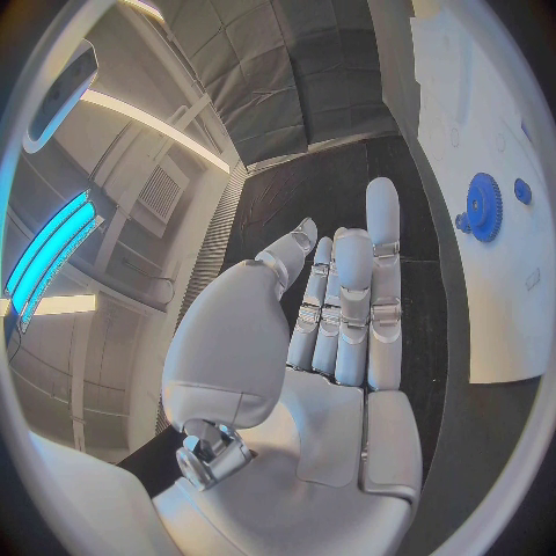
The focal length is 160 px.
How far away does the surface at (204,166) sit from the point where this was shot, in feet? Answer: 6.4 feet
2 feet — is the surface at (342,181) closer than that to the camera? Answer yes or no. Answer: no
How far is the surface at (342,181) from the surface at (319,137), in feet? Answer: 1.5 feet
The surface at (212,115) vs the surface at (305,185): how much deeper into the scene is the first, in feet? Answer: 3.0 feet
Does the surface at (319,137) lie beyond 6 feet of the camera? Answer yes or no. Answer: no
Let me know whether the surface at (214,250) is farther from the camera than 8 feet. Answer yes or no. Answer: no
